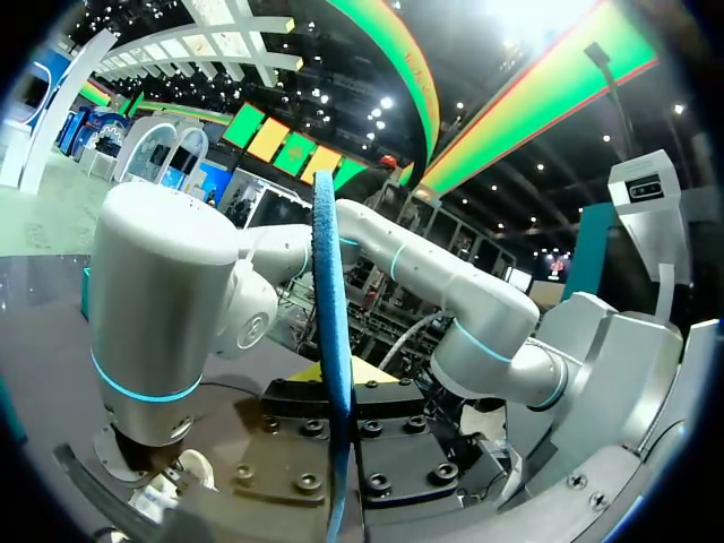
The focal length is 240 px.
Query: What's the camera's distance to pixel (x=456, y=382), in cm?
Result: Somewhere near 31.0 cm.
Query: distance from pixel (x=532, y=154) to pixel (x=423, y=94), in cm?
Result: It's about 274.7 cm.
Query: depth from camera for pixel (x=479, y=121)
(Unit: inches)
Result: The depth is 137.8 in.
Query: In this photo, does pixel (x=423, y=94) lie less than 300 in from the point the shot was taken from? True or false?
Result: true
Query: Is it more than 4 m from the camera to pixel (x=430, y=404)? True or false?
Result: false
